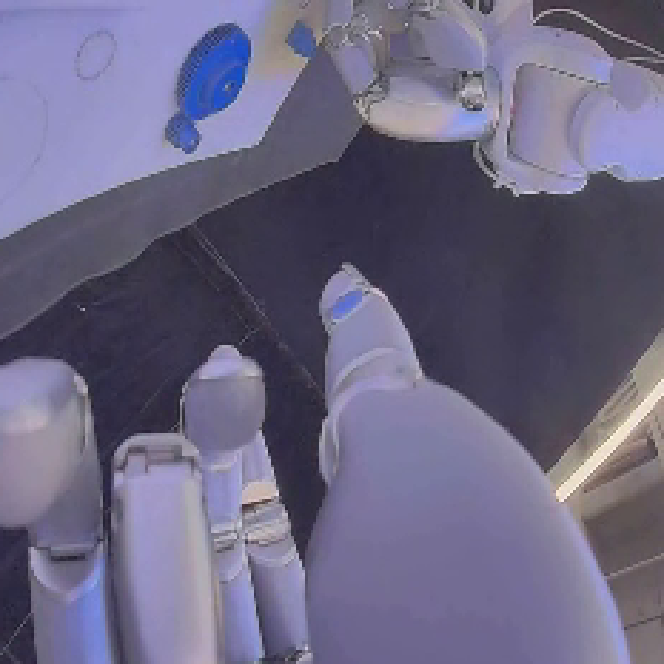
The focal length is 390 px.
Point (651,508) vs point (223,143), which is nearer the lens?
point (223,143)
How much distance lies between point (15,619) and point (161,332), point to point in cm? Just the number.
52.2
Give me the range from the camera to point (514,383). Use cm. Just the number.
101.5
Point (545,289) vs point (15,619), which is nearer the lens?
point (15,619)
the depth at point (21,206) in cm? Just the number.
17.4
How far back from the lens is point (161,332) in cm? Just the number.
74.7
For the log: distance between point (514,383) and point (223,143) in cm? Just the number.
93.9
Roughly how far is point (21,206) from point (651,508) in the actual scene in cm? Just the number.
309.8
